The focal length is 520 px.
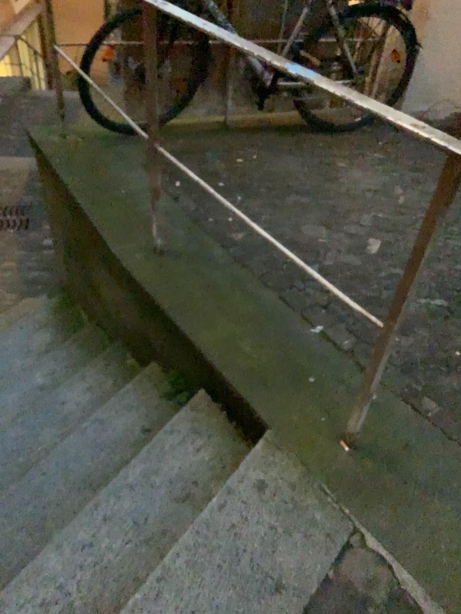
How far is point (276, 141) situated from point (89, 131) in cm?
104

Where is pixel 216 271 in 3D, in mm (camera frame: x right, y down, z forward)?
(-53, -116, 2029)

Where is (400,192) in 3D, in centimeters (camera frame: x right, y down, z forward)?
(86, -54, 257)

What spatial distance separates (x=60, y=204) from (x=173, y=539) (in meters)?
2.02

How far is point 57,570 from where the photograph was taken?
1.35 metres

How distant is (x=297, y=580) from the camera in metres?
1.19

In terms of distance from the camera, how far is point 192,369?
6.30 ft

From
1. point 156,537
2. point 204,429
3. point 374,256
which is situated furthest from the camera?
point 374,256

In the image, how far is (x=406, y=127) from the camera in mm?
972

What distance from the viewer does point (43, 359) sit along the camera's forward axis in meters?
2.70

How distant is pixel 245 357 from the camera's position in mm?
1699

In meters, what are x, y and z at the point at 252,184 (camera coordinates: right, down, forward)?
(0.11, -0.57, 2.54)

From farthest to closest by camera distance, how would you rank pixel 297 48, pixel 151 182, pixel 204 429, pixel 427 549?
pixel 297 48
pixel 151 182
pixel 204 429
pixel 427 549

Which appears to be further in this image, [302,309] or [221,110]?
[221,110]

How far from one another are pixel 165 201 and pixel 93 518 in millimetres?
1339

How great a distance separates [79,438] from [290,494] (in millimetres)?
885

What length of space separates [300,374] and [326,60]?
6.02ft

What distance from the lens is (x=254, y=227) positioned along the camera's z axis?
4.80ft

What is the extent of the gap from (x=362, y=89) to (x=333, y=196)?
2.62 ft

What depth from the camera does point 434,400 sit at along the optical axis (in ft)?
5.28

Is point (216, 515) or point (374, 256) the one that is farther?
point (374, 256)

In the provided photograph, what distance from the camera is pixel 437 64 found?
9.61ft

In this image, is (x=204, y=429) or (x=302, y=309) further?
(x=302, y=309)
